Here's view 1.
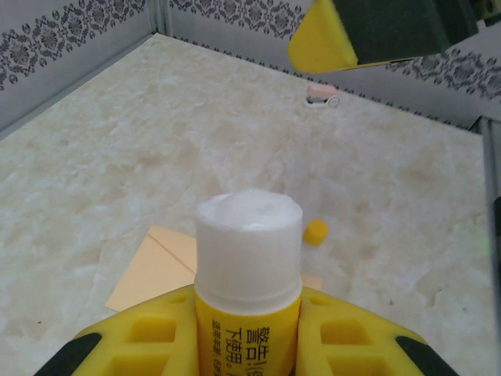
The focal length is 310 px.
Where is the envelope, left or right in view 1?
left
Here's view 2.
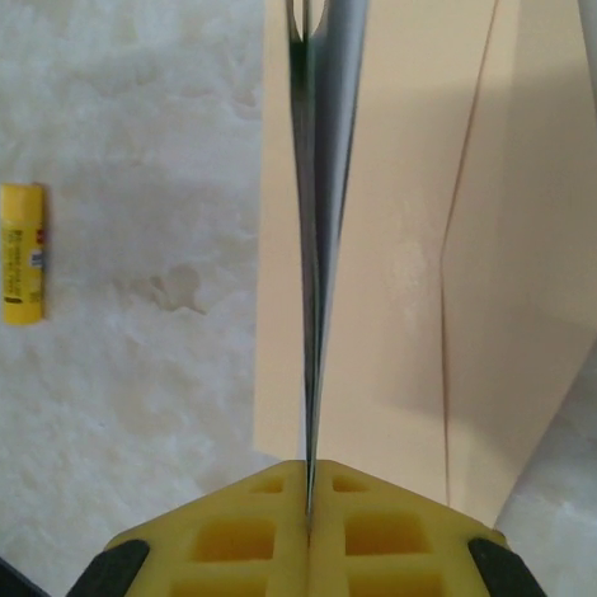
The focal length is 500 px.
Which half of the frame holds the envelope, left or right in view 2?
right
